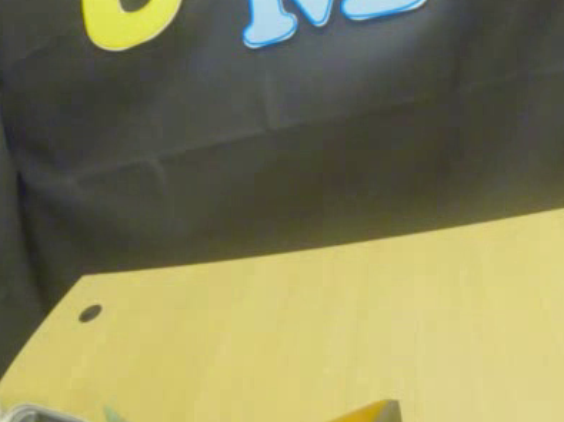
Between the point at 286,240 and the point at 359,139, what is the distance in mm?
261

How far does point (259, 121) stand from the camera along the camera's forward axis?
0.848 meters

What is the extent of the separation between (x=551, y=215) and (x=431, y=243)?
17.7cm

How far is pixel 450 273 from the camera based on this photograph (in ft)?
1.722

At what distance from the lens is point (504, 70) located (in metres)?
0.682

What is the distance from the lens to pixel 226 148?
884mm

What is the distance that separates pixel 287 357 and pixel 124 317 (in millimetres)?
337

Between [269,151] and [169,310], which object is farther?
[269,151]

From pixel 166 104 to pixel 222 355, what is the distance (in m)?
0.585

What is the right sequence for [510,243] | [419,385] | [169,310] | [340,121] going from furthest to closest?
[340,121], [169,310], [510,243], [419,385]

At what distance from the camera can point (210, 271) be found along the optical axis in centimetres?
74.1

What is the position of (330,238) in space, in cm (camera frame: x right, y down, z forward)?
(9.1, 5.9, 86.6)

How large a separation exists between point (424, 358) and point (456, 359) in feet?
0.105

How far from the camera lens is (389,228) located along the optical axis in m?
0.827

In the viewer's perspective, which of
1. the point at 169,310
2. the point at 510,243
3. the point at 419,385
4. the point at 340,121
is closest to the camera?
the point at 419,385

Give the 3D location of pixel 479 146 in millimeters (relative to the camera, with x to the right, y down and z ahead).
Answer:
(337, -130, 733)

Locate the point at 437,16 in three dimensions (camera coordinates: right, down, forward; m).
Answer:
(0.237, -0.381, 0.692)

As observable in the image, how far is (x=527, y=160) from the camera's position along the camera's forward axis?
2.330 ft

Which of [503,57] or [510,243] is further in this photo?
[503,57]

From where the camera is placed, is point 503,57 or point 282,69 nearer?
point 503,57

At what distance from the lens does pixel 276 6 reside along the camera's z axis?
0.788m

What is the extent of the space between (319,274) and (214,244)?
37.7 cm

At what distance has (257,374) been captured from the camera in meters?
0.486
